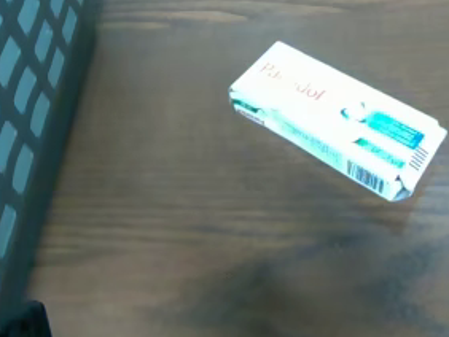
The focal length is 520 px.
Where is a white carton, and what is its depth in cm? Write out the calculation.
Position in the image: (368, 135)
Endpoints: (313, 153), (356, 80)
Apparent span = sqrt((356 - 313)^2 + (153 - 80)^2) = 85 px
Actual span ≈ 5.3 cm
Distance from the camera = focal length * actual span / apparent span = 520 * 5.3 / 85 = 32.4 cm
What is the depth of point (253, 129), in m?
0.34
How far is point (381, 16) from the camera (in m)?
0.39
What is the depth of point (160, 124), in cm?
35.0
